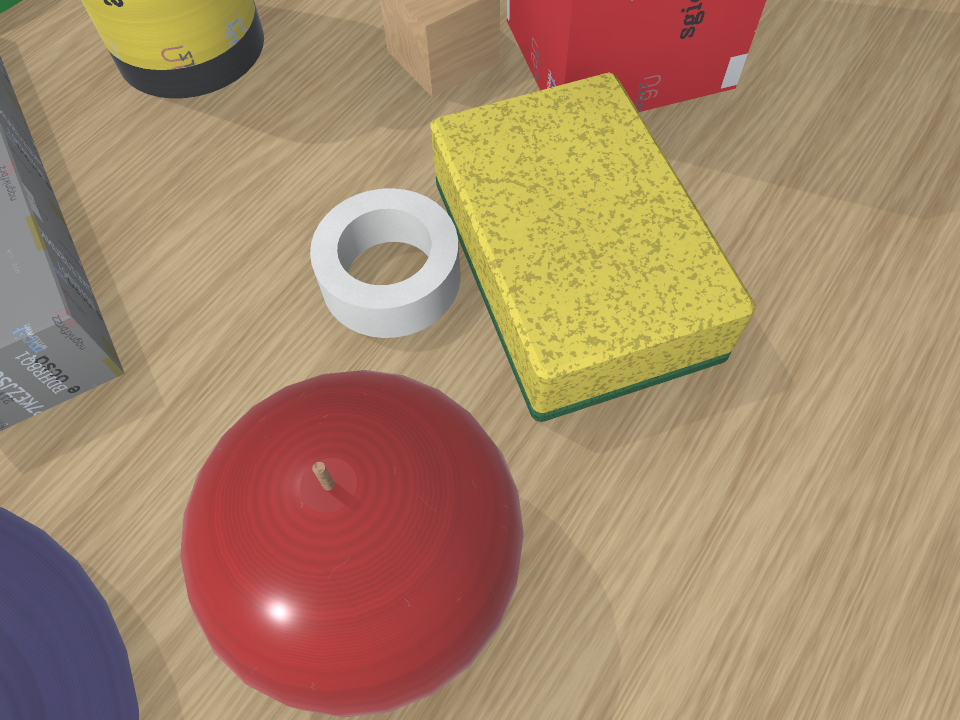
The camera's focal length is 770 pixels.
The distance separating the sponge at pixel (585, 246) and the point at (255, 485) is roughly 13 cm.
From the camera's viewpoint, the farther of the point at (255, 485) and the point at (601, 240) is the point at (601, 240).
As the crow flies, the point at (263, 552) to the point at (74, 299) is 13 cm.
